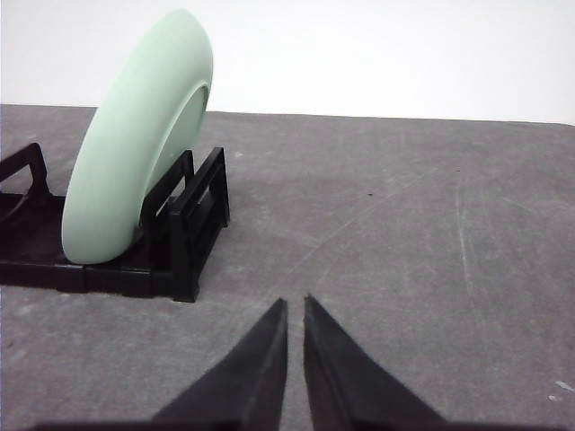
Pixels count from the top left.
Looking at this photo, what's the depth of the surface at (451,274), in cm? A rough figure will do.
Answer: 34
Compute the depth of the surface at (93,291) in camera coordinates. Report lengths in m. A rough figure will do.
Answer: 0.31
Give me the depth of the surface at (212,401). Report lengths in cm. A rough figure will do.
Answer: 7
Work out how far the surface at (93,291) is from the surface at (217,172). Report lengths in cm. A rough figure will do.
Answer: 14
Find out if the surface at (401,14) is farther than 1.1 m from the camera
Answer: no
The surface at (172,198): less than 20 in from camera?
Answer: yes
